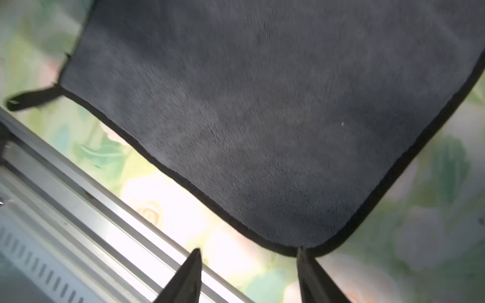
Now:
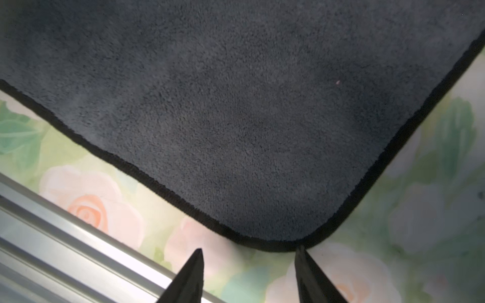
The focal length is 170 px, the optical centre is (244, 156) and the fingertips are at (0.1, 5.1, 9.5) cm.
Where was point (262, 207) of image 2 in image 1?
[282, 217]
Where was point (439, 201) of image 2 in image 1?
[440, 224]
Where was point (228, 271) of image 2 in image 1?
[253, 271]
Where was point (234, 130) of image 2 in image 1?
[262, 157]
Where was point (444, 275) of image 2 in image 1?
[451, 295]
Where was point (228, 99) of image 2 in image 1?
[258, 135]
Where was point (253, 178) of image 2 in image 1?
[276, 194]
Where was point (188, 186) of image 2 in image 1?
[225, 198]
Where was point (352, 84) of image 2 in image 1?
[354, 125]
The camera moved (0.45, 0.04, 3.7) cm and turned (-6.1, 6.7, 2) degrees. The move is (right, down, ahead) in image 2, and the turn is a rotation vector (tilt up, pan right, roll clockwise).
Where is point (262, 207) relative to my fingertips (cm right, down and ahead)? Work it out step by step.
Match in image 1: (282, 217)
Lens distortion: small, but non-square pixels can throw off triangulation
Depth by eye ≈ 11.5 cm
Right of the camera ≈ 1.3 cm
Down from the camera ≈ 3.2 cm
From the fingertips = (right, down, depth) - fingertips = (1.3, 3.2, 11.5) - (0.1, 5.1, 9.5) = (1.2, -1.9, 2.0) cm
Between the fingers? no
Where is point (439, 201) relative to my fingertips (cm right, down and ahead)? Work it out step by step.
Match in image 1: (440, 224)
Lens distortion: small
Without the rotation = (440, 224) rotated by (6.1, -6.7, -2) degrees = (396, 192)
Shift in x = 396 - 439 = -43 px
Pixels from centre = 396 - 244 = 152 px
Depth = (focal length * move right - pixels from centre * move ahead) / shift = (170 * 0.45 - 152 * 3.7) / (-43) = (76.5 - 562.4) / (-43) = -485.9 / (-43) = 11.3 cm
Right of the camera ≈ 13.0 cm
Down from the camera ≈ 2.8 cm
From the fingertips = (right, down, depth) - fingertips = (13.0, 2.8, 11.3) - (0.1, 5.1, 9.5) = (12.9, -2.3, 1.8) cm
Between the fingers? no
